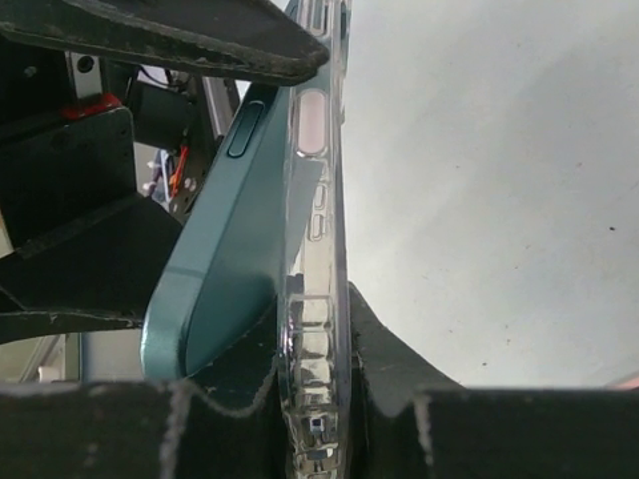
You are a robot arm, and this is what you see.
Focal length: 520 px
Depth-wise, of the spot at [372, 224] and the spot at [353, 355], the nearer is the spot at [353, 355].
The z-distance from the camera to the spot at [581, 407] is thirty-four millimetres.
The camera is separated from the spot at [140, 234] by one hundred ninety-two millimetres.
